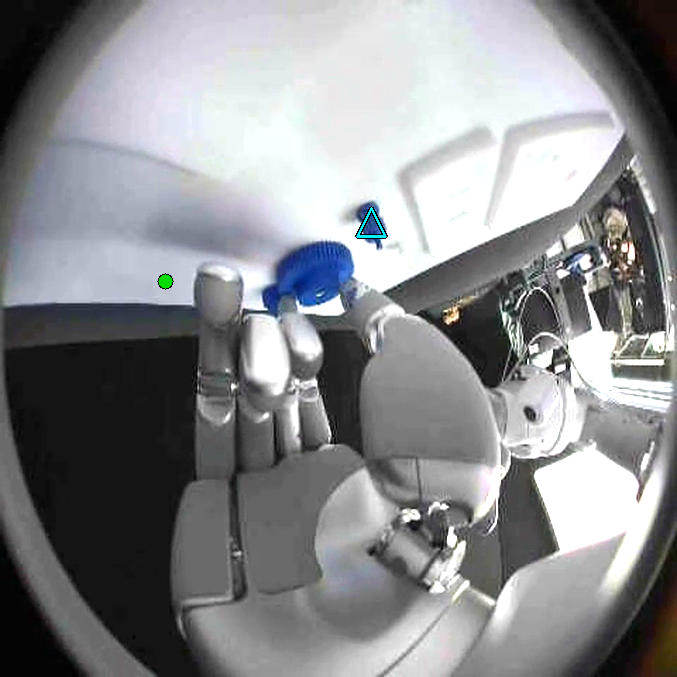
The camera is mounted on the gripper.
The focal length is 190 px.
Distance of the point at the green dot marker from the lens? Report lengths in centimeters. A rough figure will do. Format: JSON {"result_cm": 9}
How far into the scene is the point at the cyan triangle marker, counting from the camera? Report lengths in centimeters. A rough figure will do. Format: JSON {"result_cm": 9}
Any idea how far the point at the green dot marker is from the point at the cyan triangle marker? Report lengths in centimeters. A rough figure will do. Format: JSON {"result_cm": 13}
